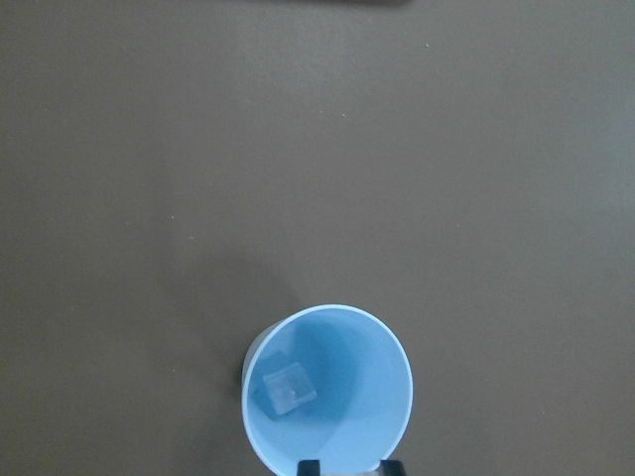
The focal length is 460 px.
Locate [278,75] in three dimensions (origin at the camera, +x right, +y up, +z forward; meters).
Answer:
(-0.026, 0.107, 0.299)

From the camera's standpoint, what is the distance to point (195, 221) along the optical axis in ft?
0.893

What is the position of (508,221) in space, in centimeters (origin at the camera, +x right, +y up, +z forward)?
(13.7, 1.4, 33.3)

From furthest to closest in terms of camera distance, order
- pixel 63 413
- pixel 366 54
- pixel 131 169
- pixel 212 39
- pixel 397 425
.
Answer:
pixel 366 54, pixel 212 39, pixel 131 169, pixel 63 413, pixel 397 425

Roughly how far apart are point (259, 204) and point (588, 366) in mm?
265

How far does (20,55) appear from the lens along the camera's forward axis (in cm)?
25.8

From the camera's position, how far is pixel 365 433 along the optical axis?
0.221m

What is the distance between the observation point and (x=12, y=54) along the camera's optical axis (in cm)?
25.7

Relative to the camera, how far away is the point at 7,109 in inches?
9.93

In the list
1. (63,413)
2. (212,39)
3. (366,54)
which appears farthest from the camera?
(366,54)

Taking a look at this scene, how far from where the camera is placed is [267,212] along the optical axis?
285 mm

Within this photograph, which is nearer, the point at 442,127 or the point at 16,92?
the point at 16,92

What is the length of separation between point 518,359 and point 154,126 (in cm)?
28.3

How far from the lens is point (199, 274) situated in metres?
0.269

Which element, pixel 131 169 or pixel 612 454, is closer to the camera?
pixel 131 169

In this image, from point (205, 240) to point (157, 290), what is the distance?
0.128 ft

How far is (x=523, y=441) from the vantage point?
0.312 meters

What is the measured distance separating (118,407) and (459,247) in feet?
0.765

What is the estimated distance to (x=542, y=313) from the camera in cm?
33.0

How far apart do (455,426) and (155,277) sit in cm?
21.1

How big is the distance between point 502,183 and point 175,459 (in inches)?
11.01

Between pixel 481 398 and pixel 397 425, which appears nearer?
pixel 397 425

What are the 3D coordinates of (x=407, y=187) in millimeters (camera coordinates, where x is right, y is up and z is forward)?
(61, 36, 314)
